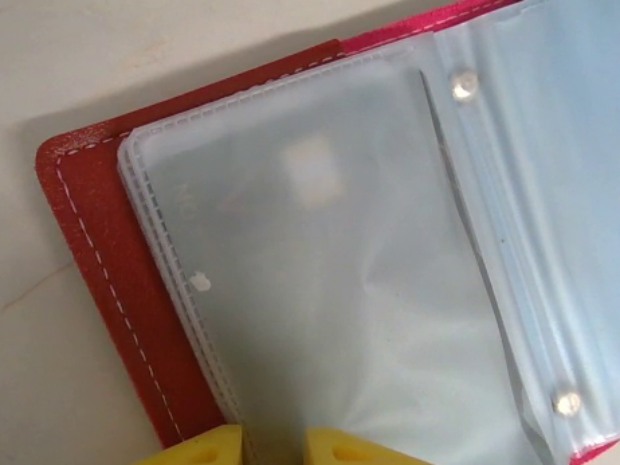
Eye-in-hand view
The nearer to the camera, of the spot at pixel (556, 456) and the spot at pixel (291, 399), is the spot at pixel (291, 399).
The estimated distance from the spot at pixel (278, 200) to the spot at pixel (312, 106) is 1.9 cm.
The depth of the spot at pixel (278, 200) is 9.8 cm.
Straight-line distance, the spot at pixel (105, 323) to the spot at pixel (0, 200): 2.7 cm.
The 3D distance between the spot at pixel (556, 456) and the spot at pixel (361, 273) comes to 6.2 cm.
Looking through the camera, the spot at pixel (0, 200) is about 8.4 cm away.
